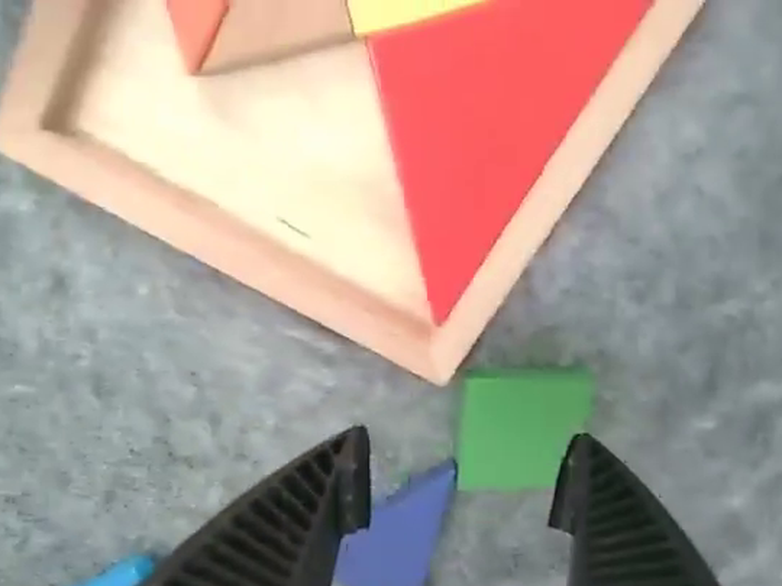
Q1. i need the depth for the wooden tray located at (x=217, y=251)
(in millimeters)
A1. Depth: 159 millimeters.

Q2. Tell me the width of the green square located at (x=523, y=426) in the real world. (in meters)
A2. Something like 0.035 meters.

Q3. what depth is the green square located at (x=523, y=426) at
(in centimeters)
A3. It's roughly 18.1 centimeters from the lens.

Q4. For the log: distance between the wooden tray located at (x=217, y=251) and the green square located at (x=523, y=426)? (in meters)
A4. Close to 0.093 meters.

